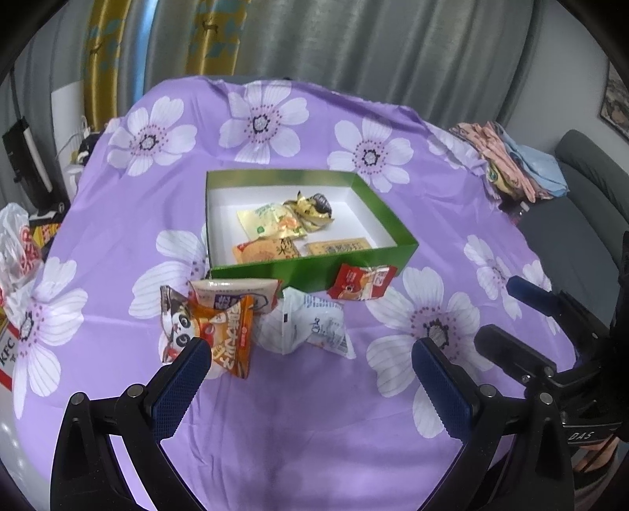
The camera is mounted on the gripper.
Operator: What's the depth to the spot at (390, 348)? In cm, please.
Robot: 27.1
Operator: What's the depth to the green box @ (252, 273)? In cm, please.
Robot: 23.5
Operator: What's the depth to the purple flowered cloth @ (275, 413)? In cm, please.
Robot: 19.6
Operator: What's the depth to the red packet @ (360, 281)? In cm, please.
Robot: 28.6
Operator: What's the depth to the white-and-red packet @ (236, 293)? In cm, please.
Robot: 21.8
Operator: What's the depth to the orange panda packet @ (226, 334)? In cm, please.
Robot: 20.1
